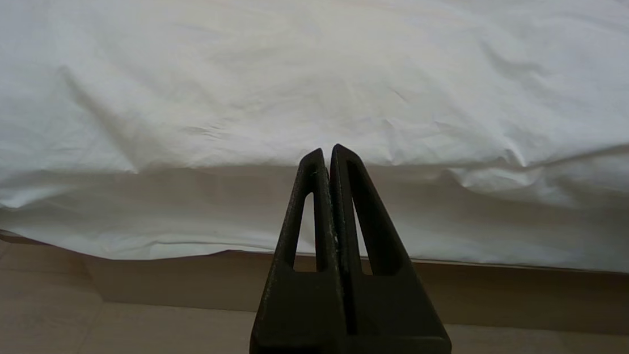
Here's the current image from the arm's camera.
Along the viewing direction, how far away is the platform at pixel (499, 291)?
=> It's about 745 mm away.
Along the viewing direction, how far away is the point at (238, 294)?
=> It's about 769 mm away.
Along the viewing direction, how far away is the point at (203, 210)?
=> It's about 526 mm away.
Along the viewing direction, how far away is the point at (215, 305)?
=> It's about 800 mm away.
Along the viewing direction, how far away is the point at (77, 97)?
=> It's about 374 mm away.
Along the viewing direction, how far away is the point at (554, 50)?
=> It's about 417 mm away.
